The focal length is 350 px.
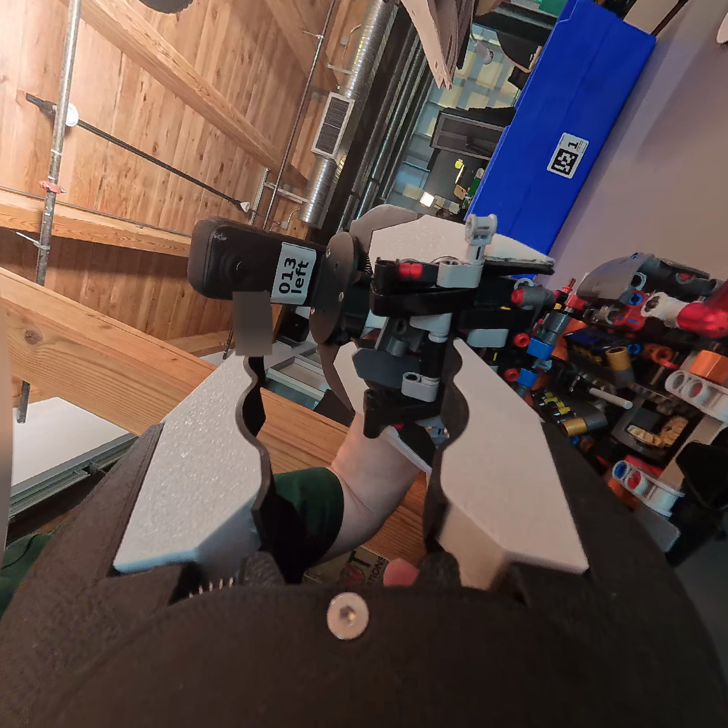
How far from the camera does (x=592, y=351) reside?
0.164 m

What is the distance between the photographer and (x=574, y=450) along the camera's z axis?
0.272 ft

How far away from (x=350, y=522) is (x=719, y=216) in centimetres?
37.0

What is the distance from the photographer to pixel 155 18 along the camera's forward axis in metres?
2.575

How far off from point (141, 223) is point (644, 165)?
380.8 cm

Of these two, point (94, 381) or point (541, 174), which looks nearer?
point (541, 174)

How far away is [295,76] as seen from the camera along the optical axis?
445.8 cm

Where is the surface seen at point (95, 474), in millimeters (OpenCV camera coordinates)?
(-1952, 809, 2466)

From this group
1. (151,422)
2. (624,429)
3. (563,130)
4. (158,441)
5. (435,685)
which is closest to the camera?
(435,685)

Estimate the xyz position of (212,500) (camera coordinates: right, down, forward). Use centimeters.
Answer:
(-3.0, 2.7, 6.8)

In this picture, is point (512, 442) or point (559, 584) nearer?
point (559, 584)

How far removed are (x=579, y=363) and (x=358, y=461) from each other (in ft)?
0.827

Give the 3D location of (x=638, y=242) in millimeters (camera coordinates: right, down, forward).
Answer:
(181, -79, 242)

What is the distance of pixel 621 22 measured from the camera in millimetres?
385

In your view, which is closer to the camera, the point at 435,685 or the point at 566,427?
the point at 435,685

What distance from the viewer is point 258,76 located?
3.849 meters

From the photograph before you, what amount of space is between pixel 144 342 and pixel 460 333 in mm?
944

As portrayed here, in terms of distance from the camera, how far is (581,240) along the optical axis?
347 millimetres

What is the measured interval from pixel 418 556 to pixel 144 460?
30.19 inches

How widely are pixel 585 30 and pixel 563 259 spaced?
24.4 centimetres

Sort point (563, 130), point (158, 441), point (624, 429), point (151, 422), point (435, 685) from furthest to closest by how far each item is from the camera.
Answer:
point (151, 422) → point (563, 130) → point (624, 429) → point (158, 441) → point (435, 685)

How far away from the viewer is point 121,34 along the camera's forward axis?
2.174 m

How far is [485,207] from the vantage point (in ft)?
1.378
